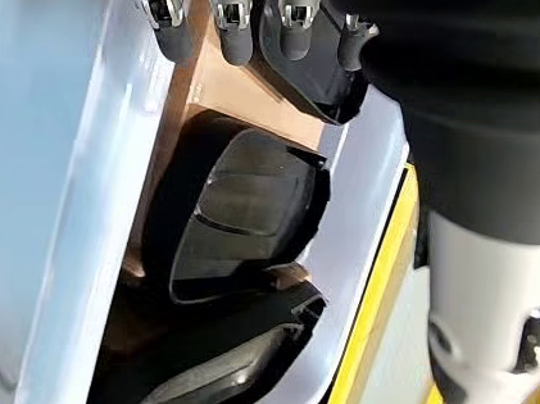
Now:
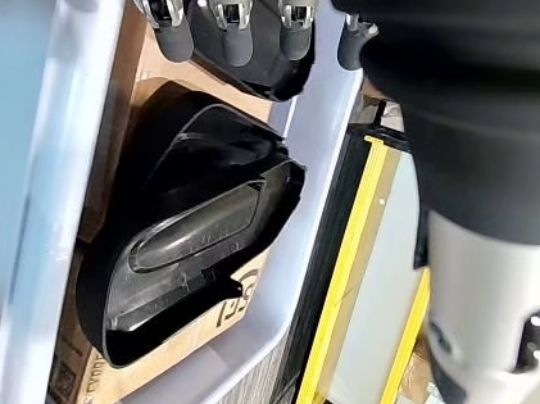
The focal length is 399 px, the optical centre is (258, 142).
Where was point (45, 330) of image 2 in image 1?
out of view
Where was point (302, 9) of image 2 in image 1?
on the gripper
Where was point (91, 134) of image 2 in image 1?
[142, 163]
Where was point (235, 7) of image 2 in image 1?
on the gripper
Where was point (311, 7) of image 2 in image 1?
on the gripper
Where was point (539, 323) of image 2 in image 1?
on the gripper
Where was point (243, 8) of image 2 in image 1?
on the gripper
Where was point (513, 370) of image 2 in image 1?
on the gripper
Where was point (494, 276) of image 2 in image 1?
on the gripper
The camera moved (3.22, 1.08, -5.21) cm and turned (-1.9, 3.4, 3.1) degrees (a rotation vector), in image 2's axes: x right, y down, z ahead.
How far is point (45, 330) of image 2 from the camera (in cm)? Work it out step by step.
Match in image 1: out of view, so can't triangulate
Depth by eye: about 23.2 cm
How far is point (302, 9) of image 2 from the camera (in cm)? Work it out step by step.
Match in image 1: it moves with the camera, so can't triangulate
Depth by eye: about 15.9 cm
